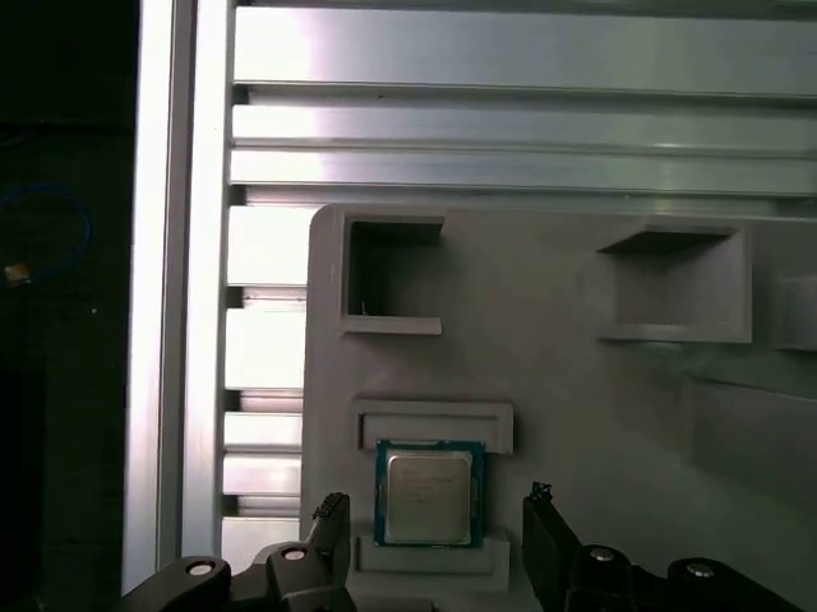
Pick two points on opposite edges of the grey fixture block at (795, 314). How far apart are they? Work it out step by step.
Actual span: about 2.6 cm
Opposite edges: (795, 278), (795, 349)
Span in the image = 349 - 278 = 71 px
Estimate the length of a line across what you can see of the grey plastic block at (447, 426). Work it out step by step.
Actual span: about 5.5 cm
Opposite edges: (355, 424), (512, 428)
Span in the image = sqrt((512 - 355)^2 + (428 - 424)^2) = 157 px
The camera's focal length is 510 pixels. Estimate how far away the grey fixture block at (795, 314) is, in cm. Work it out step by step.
Distance = focal length * actual span / span in the image = 510 * 2.6 / 71 = 18.7 cm
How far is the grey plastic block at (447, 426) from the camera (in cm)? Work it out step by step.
Distance = focal length * actual span / span in the image = 510 * 5.5 / 157 = 17.9 cm
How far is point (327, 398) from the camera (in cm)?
18.9
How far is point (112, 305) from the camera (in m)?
1.056
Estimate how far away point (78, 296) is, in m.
1.057
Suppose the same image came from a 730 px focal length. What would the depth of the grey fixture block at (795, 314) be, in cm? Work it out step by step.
Distance = focal length * actual span / span in the image = 730 * 2.6 / 71 = 26.7 cm
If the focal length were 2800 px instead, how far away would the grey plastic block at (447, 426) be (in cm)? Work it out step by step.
Distance = focal length * actual span / span in the image = 2800 * 5.5 / 157 = 98.1 cm
